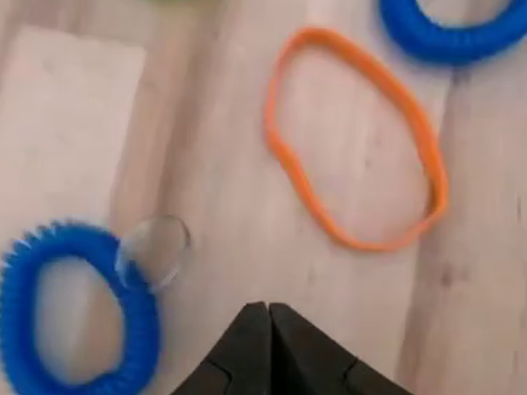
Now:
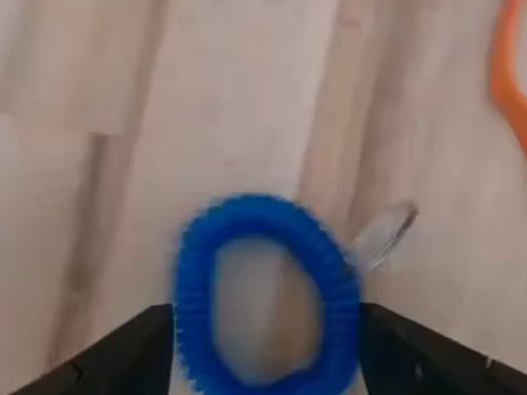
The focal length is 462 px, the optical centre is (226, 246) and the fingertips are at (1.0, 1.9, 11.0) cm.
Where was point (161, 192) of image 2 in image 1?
out of view
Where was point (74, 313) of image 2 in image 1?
out of view
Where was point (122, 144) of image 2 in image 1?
out of view
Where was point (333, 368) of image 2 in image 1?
[128, 368]
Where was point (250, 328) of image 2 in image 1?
[66, 335]
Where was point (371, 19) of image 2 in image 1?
[167, 83]
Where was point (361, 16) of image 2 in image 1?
[158, 79]
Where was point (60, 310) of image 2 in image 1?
out of view
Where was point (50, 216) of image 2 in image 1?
out of view
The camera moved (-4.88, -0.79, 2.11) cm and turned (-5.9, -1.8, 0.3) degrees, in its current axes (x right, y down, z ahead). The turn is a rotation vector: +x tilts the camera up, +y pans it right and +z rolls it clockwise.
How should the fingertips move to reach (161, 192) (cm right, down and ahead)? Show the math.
In image 1: out of view, so can't triangulate
Depth by eye ≈ 11.6 cm
Right of the camera = (x − centre x) × depth / focal length = (161 − 226) × 11.6 / 462 = -1.6 cm
Down from the camera = (y − centre y) × depth / focal length = (192 − 246) × 11.6 / 462 = -1.4 cm
From the fingertips = (right, down, depth) − fingertips = (-1.6, -1.4, 11.6) − (1.0, 1.9, 11.0) = (-2.6, -3.3, 0.6) cm
Between the fingers? no
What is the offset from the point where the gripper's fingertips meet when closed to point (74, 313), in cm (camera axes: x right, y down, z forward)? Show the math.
In image 1: out of view, so can't triangulate
Depth by eye ≈ 11.8 cm
Right of the camera = (x − centre x) × depth / focal length = (74 − 226) × 11.8 / 462 = -3.9 cm
Down from the camera = (y − centre y) × depth / focal length = (313 − 246) × 11.8 / 462 = 1.7 cm
From the fingertips = (right, down, depth) − fingertips = (-3.9, 1.7, 11.8) − (1.0, 1.9, 11.0) = (-4.9, -0.2, 0.8) cm
Between the fingers? maybe
